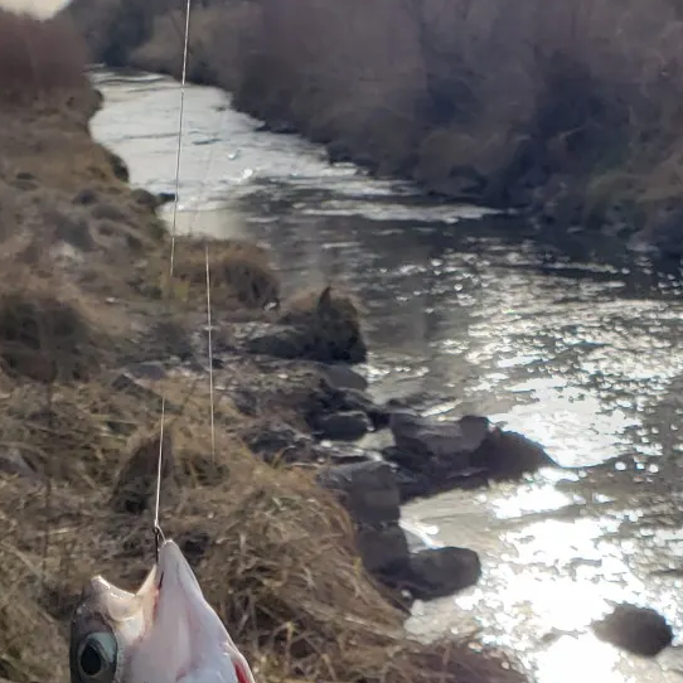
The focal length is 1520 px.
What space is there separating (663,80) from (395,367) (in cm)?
763

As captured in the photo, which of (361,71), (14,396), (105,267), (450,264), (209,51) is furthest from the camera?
(209,51)

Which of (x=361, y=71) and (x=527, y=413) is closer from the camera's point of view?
(x=527, y=413)

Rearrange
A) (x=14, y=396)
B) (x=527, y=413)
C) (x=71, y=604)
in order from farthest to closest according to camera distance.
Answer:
(x=527, y=413), (x=14, y=396), (x=71, y=604)

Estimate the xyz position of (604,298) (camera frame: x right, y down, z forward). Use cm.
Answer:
(196, -33, 1144)

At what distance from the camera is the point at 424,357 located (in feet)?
32.2

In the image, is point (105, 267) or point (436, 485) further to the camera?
point (105, 267)

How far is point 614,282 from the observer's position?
12.0m

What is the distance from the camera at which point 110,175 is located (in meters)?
14.5

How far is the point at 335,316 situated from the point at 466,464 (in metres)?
2.34

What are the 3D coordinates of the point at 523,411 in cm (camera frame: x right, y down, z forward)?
(102, 39, 859)

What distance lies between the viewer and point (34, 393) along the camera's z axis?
6689mm

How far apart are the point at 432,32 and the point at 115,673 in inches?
730

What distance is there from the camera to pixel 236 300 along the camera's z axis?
10.7m

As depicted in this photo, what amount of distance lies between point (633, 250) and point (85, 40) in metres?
10.7

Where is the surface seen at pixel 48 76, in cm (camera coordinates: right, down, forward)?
(-312, -282, 1600)

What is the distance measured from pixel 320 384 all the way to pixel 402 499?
158 cm

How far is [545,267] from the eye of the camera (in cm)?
1263

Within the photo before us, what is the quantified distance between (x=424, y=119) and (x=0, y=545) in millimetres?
14949

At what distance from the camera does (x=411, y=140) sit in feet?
61.6

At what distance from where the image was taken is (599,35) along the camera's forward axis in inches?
673

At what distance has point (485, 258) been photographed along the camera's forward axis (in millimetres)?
12938
